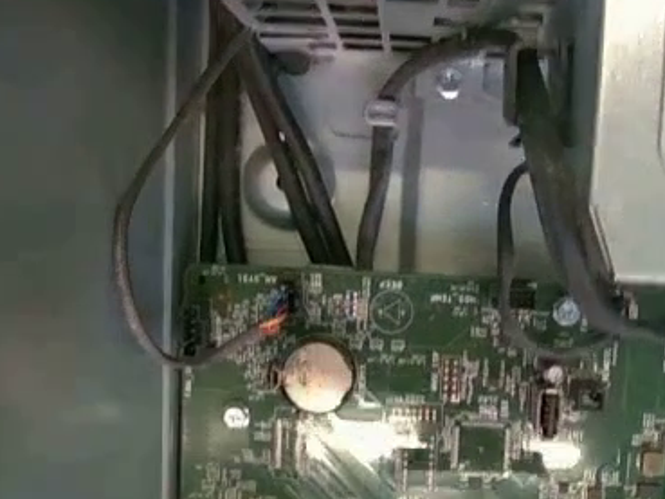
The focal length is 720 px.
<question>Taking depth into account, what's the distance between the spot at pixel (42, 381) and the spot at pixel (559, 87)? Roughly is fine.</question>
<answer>Best guess: 12 centimeters.</answer>
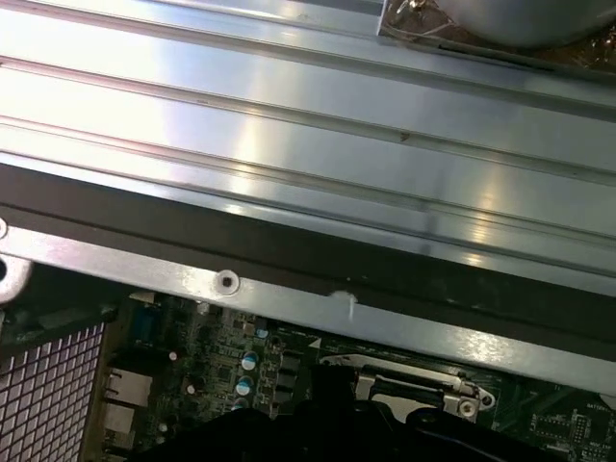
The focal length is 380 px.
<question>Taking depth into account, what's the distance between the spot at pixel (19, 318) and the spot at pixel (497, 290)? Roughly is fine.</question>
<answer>Best guess: 12 centimeters.</answer>
